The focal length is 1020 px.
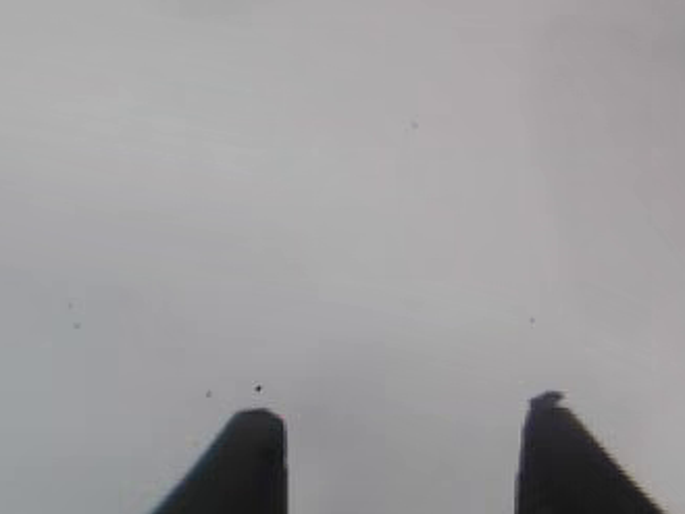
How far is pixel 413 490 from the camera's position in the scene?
27.4 centimetres

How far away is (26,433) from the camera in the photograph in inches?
10.25

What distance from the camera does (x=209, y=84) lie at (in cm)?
26.1

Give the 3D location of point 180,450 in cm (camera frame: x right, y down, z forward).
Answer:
(-4.1, 4.9, 26.5)

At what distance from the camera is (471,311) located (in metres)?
0.27

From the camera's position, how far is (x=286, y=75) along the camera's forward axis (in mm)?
263

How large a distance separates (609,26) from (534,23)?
0.069 feet

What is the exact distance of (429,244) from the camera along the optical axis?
271 mm

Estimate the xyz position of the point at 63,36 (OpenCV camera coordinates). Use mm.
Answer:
(-69, -55, 256)

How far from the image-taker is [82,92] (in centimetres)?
25.7

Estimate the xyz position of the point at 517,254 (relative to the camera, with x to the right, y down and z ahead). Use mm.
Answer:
(47, -1, 274)

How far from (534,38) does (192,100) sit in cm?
9.2

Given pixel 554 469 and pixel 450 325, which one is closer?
pixel 554 469

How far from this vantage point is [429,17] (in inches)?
10.52

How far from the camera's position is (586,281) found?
27.7 cm

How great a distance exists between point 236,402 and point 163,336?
0.03 meters

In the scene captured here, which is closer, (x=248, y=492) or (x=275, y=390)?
(x=248, y=492)

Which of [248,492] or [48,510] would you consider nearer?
[248,492]

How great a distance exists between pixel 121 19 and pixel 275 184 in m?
0.06

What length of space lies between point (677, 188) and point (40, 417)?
0.583ft

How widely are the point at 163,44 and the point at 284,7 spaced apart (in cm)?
3.2
